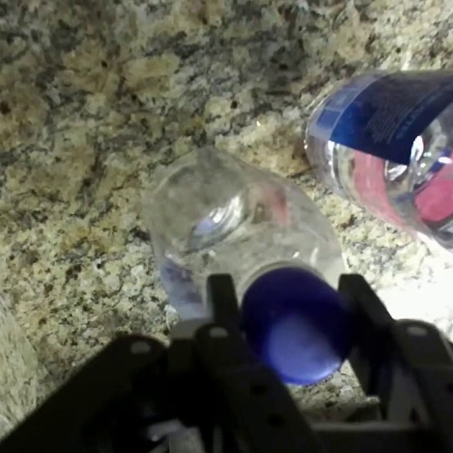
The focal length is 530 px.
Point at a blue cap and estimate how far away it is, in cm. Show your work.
Location: (293, 308)
Edges: (253, 283), (341, 365)
Size in the image = √((341 - 253)² + (365 - 283)²) = 120 px
Actual size ≈ 3.4 cm
Distance = focal length · actual size / size in the image = 530 · 3.4 / 120 = 15.0 cm
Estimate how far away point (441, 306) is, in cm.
36.1
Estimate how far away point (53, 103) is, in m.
0.28
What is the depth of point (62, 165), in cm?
29.5
